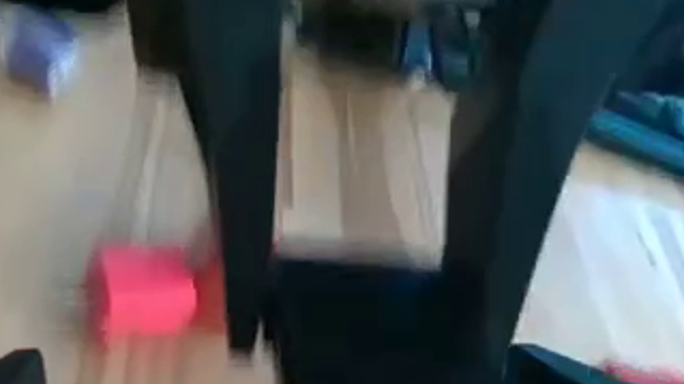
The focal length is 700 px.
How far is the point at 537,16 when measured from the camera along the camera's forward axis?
0.429 ft

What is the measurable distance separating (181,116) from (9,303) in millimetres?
167

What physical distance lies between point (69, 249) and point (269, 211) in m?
0.22

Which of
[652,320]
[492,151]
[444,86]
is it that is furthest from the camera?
[444,86]

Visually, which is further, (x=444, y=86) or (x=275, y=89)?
(x=444, y=86)

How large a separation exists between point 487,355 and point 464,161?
59 millimetres

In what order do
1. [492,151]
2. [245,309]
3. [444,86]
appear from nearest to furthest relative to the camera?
[245,309], [492,151], [444,86]

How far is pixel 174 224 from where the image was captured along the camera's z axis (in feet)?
1.16

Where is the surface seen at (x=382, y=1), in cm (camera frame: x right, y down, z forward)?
(0.8, -4.0, 15.3)

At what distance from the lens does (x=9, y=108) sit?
348 mm

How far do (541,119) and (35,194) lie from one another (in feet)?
0.87

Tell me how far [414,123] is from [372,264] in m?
0.41

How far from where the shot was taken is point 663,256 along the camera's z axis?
0.57 meters

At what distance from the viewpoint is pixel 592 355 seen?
0.45m

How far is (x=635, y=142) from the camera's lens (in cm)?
64.3

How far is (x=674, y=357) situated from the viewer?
486 mm

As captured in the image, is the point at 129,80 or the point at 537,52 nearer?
the point at 537,52

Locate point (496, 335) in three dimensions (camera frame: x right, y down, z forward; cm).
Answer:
(2.5, 2.4, 11.7)

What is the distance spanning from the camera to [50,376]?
26.5 cm

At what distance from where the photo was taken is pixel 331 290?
112 mm

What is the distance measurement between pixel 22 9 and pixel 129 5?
44mm

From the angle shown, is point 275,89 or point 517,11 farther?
point 517,11

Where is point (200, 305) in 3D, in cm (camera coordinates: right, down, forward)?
(-6.3, 5.0, 29.9)
